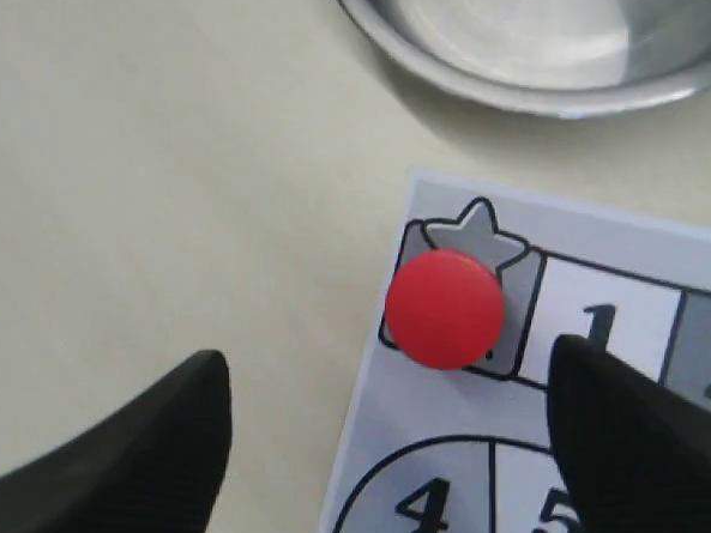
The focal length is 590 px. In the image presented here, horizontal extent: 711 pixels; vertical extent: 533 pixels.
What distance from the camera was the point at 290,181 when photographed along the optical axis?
0.238 meters

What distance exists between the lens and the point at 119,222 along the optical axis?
0.253 meters

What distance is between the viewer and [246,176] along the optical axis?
0.793ft

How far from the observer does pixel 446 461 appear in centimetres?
22.0

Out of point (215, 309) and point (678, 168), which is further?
point (215, 309)

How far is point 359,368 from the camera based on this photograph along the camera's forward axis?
9.00 inches

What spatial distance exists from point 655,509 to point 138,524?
2.69 inches

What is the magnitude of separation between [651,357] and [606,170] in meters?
0.068

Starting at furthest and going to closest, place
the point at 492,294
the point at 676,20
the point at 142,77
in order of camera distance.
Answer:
the point at 142,77
the point at 676,20
the point at 492,294

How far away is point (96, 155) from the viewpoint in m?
0.257

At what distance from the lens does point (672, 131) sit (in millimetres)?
207

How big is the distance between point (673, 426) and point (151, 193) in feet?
0.722

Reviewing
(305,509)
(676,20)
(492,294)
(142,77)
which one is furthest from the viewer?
(142,77)

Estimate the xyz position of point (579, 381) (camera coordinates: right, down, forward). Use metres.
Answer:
(0.039, 0.020, 0.102)

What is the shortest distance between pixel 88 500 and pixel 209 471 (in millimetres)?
43

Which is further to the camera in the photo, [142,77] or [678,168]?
[142,77]

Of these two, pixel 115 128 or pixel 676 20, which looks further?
pixel 115 128

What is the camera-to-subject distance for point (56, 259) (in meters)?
0.259

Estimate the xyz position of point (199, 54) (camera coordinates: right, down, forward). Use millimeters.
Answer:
(-65, -89, 248)

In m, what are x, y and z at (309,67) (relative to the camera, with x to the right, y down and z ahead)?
(-0.018, -0.080, 0.238)

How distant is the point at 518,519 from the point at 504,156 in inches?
5.17

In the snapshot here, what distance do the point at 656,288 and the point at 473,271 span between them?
3.30 inches

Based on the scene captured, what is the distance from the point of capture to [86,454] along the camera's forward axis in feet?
0.256
